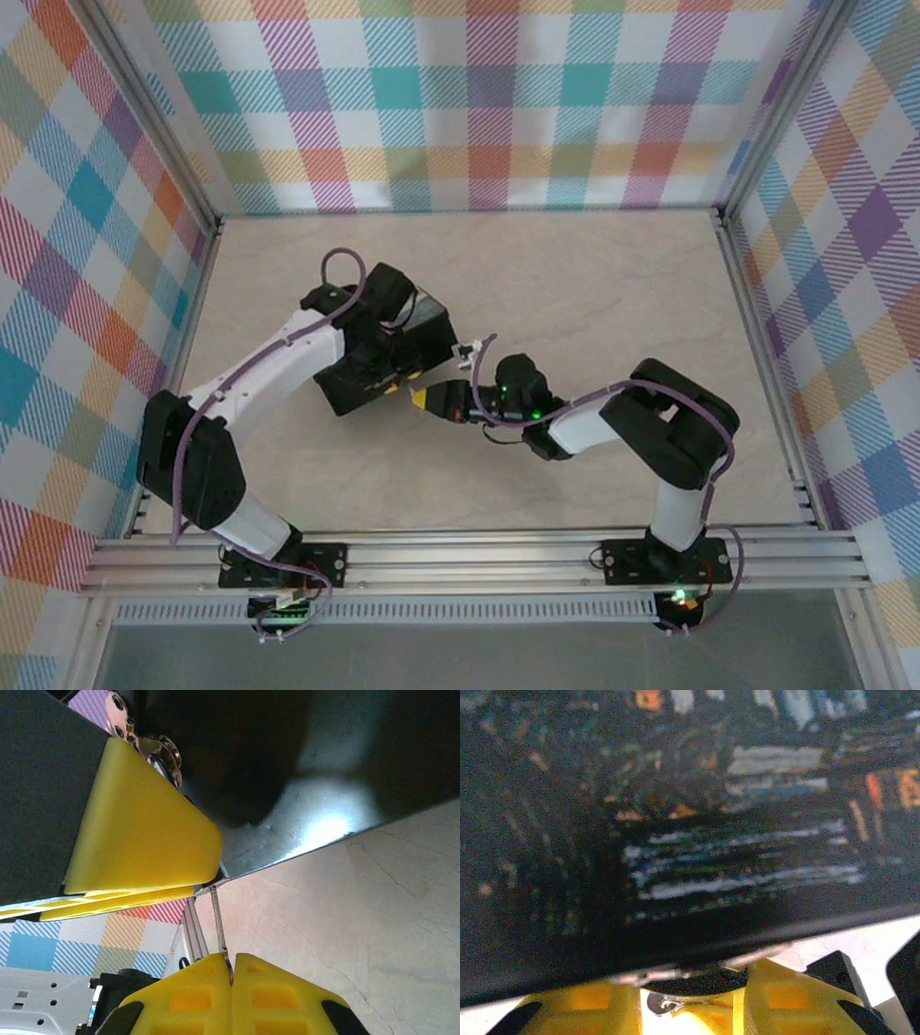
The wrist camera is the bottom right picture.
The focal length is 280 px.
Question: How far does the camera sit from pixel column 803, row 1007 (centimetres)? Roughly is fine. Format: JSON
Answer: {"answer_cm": 7}

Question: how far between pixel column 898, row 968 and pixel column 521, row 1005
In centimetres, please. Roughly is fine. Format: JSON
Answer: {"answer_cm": 14}

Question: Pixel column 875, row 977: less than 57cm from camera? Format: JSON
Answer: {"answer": true}

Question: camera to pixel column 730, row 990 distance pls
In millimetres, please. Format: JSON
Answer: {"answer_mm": 83}

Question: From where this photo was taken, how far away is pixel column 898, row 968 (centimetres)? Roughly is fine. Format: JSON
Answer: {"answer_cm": 12}

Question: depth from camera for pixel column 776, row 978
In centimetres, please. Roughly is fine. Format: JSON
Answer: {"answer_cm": 7}

